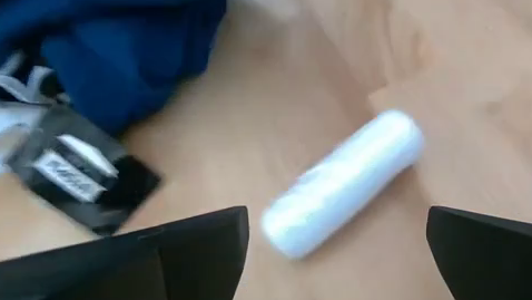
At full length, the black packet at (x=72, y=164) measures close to 6.6cm.
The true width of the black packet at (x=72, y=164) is 4.3cm.
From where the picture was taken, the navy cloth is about 17.4cm away.
